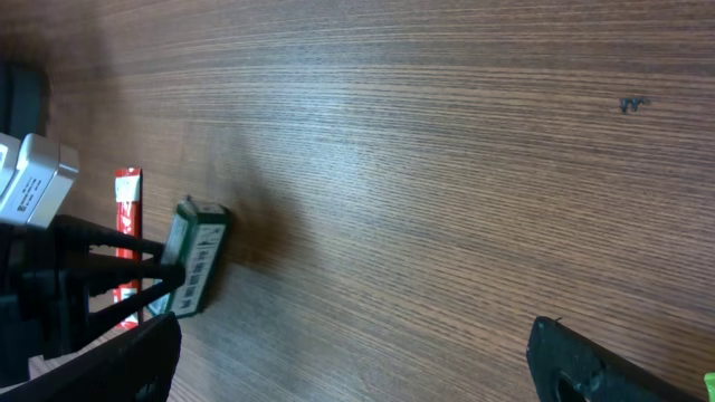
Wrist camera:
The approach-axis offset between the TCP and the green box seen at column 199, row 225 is 161mm.
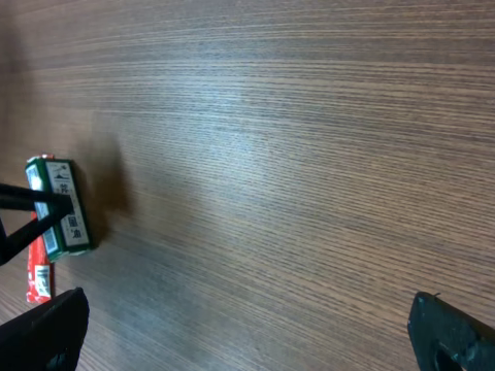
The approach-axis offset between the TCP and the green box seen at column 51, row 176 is 212mm.
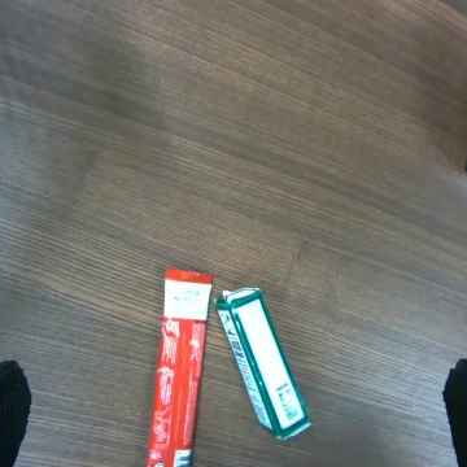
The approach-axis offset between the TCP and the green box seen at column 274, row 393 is 125mm.
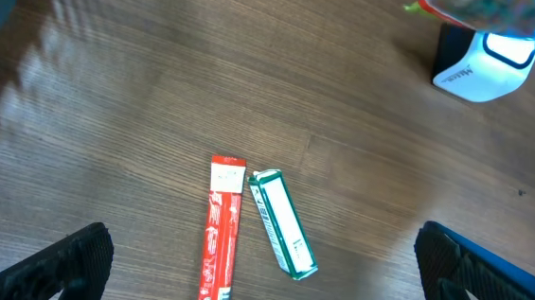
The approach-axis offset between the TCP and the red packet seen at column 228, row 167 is 173mm.
